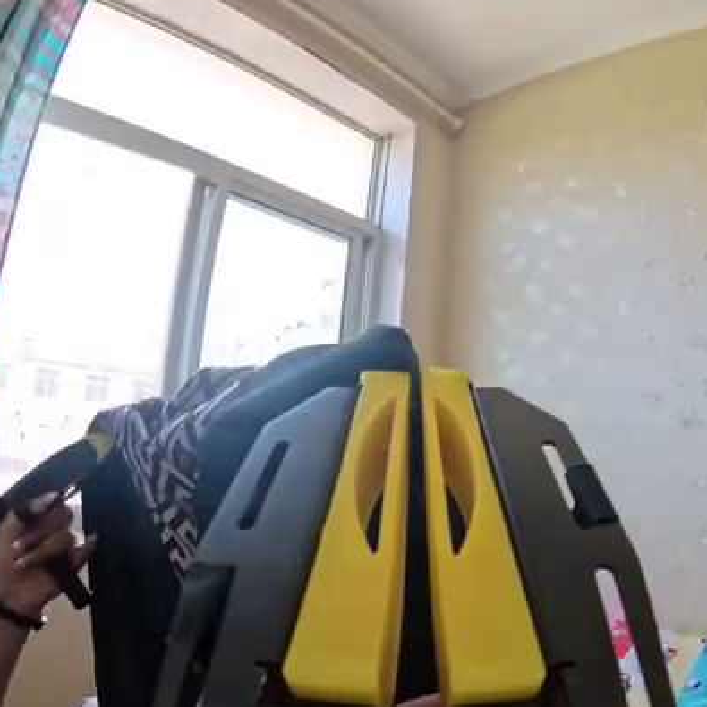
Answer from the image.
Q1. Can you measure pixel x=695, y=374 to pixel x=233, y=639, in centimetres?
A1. 187.2 centimetres.

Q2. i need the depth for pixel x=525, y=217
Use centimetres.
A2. 215.7 centimetres.

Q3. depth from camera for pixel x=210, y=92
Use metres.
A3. 1.979 metres.

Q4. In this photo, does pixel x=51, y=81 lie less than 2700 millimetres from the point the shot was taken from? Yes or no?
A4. Yes.

